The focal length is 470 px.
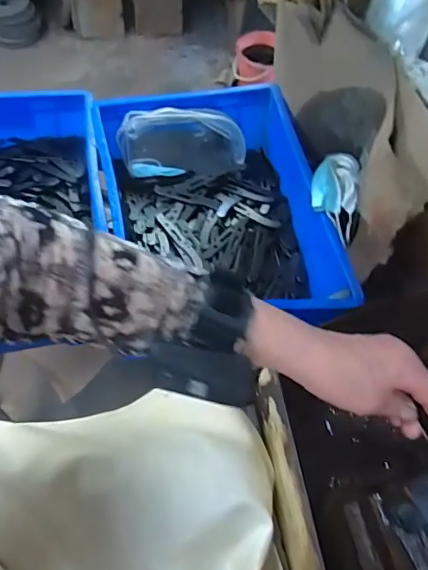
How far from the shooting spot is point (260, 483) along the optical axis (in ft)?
1.368

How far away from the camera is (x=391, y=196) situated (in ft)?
1.616

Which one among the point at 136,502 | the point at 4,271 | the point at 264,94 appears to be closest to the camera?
the point at 4,271

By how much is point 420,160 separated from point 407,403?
23.2 cm

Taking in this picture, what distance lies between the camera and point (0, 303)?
0.902ft

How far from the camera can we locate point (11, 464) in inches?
14.49

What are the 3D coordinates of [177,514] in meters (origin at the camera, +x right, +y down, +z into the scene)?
(-0.032, 0.197, 0.381)

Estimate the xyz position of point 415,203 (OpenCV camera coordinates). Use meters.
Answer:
(0.193, -0.075, 0.472)

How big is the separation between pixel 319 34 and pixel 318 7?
0.040 metres

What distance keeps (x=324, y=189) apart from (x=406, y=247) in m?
0.135

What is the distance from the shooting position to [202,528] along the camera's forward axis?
15.22 inches

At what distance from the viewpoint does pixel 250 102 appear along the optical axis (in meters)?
0.789

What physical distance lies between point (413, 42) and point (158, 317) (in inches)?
16.81

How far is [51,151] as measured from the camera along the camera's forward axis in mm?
813

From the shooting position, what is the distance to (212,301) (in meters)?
0.324

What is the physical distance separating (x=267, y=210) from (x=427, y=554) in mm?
511

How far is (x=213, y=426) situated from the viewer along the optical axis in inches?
18.32

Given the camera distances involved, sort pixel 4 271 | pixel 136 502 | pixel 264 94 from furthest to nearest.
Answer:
pixel 264 94, pixel 136 502, pixel 4 271

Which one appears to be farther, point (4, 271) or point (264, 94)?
point (264, 94)

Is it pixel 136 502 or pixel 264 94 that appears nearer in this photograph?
pixel 136 502

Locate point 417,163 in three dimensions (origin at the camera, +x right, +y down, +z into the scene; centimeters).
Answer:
(19.0, -11.1, 46.2)

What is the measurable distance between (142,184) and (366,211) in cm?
38.7
